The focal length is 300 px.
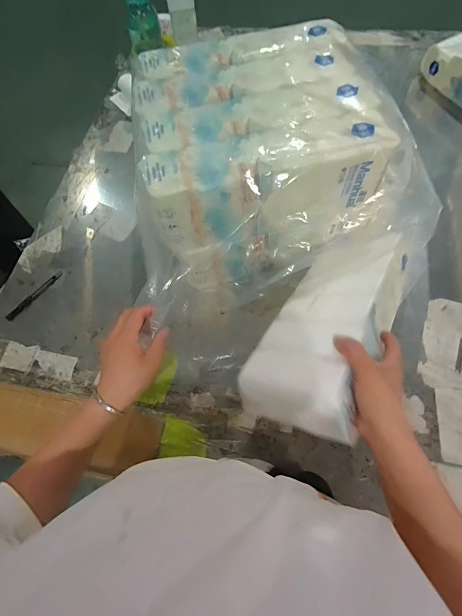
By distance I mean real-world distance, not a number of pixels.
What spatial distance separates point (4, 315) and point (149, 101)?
1.732 feet

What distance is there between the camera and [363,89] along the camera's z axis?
1.612ft

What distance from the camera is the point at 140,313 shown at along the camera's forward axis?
378 millimetres

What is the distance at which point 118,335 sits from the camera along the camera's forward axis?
1.211 feet

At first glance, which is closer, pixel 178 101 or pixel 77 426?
pixel 77 426

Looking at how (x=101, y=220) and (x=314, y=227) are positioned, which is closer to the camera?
(x=314, y=227)

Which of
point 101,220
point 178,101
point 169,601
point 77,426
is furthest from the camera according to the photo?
point 101,220

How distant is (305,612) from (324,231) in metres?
0.545

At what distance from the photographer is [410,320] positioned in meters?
0.600

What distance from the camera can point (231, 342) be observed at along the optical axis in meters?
0.622

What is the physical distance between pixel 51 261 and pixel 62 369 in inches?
10.88

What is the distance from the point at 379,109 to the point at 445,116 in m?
0.632

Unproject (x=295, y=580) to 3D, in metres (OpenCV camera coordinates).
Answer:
(0.039, 0.163, 0.182)

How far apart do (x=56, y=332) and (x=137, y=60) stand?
0.556 meters

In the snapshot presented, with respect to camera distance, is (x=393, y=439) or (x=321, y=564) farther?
(x=393, y=439)

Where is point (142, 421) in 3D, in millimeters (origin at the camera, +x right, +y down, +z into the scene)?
(-158, 203, 542)

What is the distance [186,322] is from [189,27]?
3.114ft

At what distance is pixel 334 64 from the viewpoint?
1.724ft

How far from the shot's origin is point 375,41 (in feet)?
3.275

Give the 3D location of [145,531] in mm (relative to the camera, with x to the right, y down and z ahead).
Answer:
(-62, 161, 219)

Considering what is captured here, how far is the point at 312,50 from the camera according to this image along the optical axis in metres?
0.538

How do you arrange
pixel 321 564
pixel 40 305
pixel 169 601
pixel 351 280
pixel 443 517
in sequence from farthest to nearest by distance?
pixel 40 305, pixel 351 280, pixel 443 517, pixel 321 564, pixel 169 601

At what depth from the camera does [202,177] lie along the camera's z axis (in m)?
0.437
